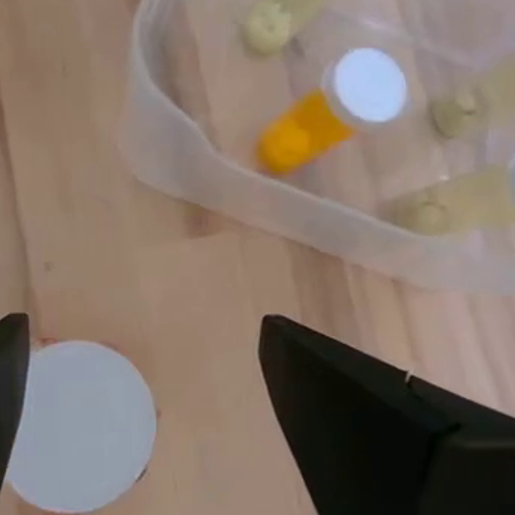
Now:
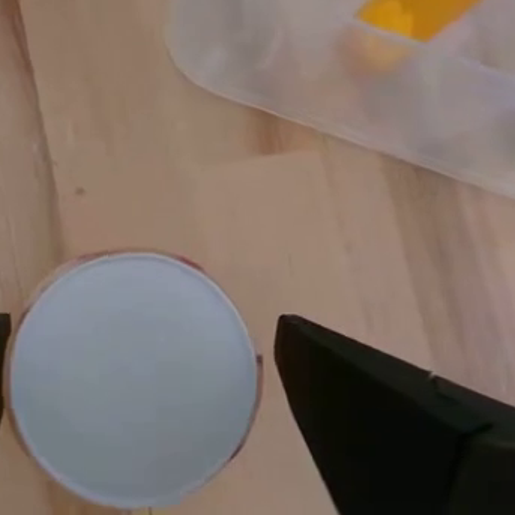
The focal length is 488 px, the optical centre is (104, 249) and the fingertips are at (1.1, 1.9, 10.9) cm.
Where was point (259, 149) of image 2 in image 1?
[190, 231]
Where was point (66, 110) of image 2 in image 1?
[39, 200]
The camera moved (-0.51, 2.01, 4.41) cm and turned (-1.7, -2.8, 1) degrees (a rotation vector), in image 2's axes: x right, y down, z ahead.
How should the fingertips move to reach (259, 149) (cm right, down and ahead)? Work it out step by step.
Match in image 1: (190, 231)
Lens distortion: small
With the camera's turn undone = (190, 231) rotated by (1.7, 2.8, -1) degrees = (215, 215)
Disparity in y = 215 - 149 = 66 px
Pixels from centre = 215 - 249 = -34 px
Depth = (focal length · move down - pixels from centre · move ahead) / disparity = (488 · 2.01 - (-34) · 4.41) / 66 = (980.88 - (-149.94)) / 66 = 1130.82 / 66 = 17.1 cm
Right of the camera = (x - centre x) · depth / focal length = (259 - 104) · 17.1 / 488 = 5.4 cm
Down from the camera = (y - centre y) · depth / focal length = (149 - 249) · 17.1 / 488 = -3.5 cm
From the fingertips = (right, down, depth) - fingertips = (5.4, -3.5, 17.1) - (1.1, 1.9, 10.9) = (4.3, -5.4, 6.2) cm
Is that point where the fingertips would close? no
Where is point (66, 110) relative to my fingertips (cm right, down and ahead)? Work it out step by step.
Match in image 1: (39, 200)
Lens distortion: small
With the camera's turn undone = (39, 200) rotated by (1.7, 2.8, -1) degrees = (62, 187)
Disparity in y = 187 - 110 = 77 px
Pixels from centre = 187 - 249 = -62 px
Depth = (focal length · move down - pixels from centre · move ahead) / disparity = (488 · 2.01 - (-62) · 4.41) / 77 = (980.88 - (-273.42)) / 77 = 1254.3 / 77 = 16.3 cm
Right of the camera = (x - centre x) · depth / focal length = (66 - 104) · 16.3 / 488 = -1.3 cm
Down from the camera = (y - centre y) · depth / focal length = (110 - 249) · 16.3 / 488 = -4.6 cm
From the fingertips = (right, down, depth) - fingertips = (-1.3, -4.6, 16.3) - (1.1, 1.9, 10.9) = (-2.4, -6.5, 5.4) cm
Is that point where the fingertips would close? no
